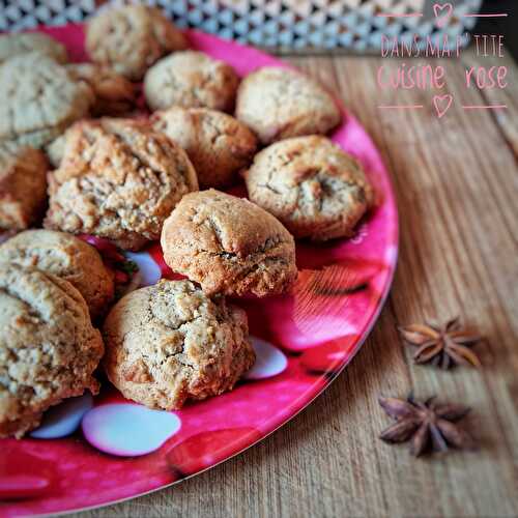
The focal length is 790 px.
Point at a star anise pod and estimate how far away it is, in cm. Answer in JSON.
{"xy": [425, 425], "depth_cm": 23.3}
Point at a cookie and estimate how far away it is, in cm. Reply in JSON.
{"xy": [117, 181], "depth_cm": 24.6}
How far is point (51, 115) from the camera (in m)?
0.270
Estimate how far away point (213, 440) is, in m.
0.218
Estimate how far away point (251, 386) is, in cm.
23.1
